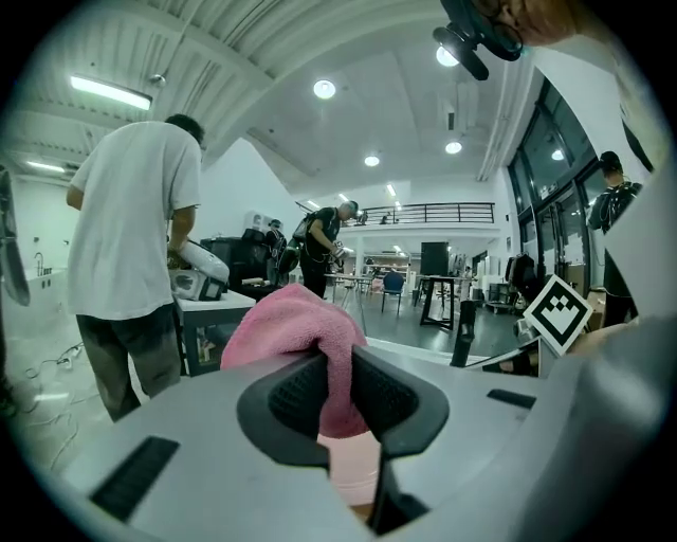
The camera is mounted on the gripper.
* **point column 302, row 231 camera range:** 1.63 metres
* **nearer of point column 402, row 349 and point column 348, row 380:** point column 348, row 380
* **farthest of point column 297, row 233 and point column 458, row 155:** point column 458, row 155
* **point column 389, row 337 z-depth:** 1.85 metres
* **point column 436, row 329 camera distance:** 2.12 metres
